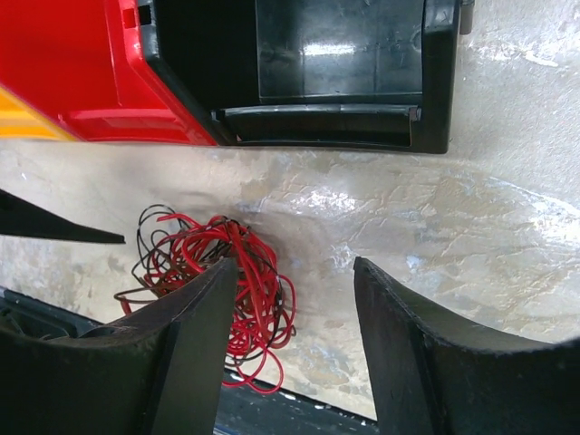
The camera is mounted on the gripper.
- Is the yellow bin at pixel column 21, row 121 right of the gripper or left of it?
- left
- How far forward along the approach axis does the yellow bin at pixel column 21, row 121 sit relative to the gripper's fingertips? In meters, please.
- ~0.138m
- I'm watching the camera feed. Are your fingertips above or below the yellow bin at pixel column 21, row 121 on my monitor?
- below
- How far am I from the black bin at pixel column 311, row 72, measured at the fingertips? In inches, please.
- ~4.4in
